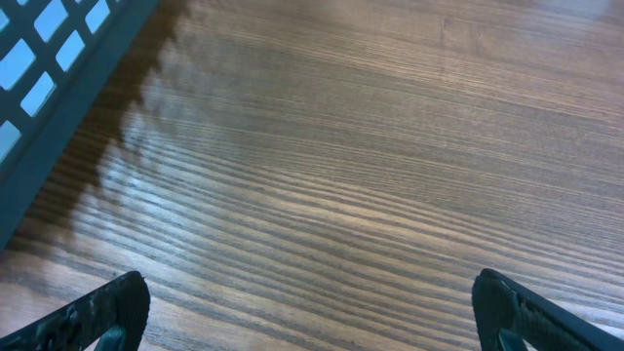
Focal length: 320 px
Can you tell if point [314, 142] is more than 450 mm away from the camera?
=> No.
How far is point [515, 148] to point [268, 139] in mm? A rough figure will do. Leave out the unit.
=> 199
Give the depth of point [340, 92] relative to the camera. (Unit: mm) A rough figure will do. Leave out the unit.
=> 267
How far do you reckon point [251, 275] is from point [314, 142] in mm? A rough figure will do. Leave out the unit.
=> 106
